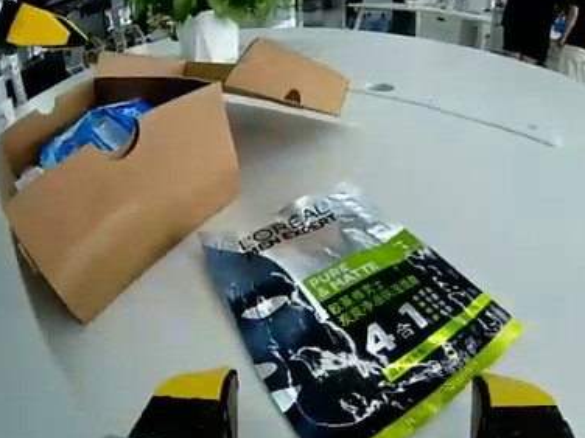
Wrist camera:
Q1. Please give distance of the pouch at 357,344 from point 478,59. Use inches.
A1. about 30.0 in

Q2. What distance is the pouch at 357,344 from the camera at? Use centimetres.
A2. about 14.2 cm

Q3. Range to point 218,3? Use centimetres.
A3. about 53.8 cm

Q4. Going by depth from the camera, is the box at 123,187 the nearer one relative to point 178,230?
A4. yep

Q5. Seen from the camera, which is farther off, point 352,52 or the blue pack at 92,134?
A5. point 352,52

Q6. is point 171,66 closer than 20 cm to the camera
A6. nope

